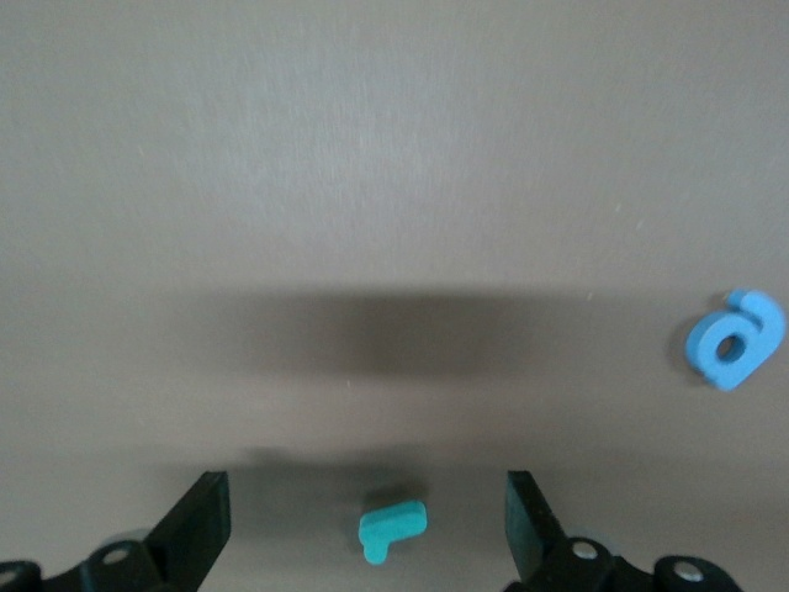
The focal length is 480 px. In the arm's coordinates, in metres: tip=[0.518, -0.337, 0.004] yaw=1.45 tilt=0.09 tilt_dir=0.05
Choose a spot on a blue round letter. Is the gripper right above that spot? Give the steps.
Blue round letter: pixel (736, 342)
Where the gripper would land: (369, 463)
Error right in the picture ≈ 0.133 m
Error up in the picture ≈ 0.043 m
Picture right, in the arm's axes = (cos(yaw), sin(yaw)) = (cos(1.45), sin(1.45)) = (0.121, 0.993)
Picture up, in the arm's axes = (-sin(yaw), cos(yaw)) = (-0.993, 0.121)
Move = error right × picture right + error up × picture up = 0.133 × (0.121, 0.993) + 0.043 × (-0.993, 0.121) = (-0.027, 0.137) m
Target = tip + move = (0.518, -0.337) + (-0.027, 0.137) = (0.491, -0.200) m
Distance to move = √((-0.027)² + 0.137²) = 0.140 m
Lined up (within 0.02 m)? 0.140 ≥ 0.02, so no
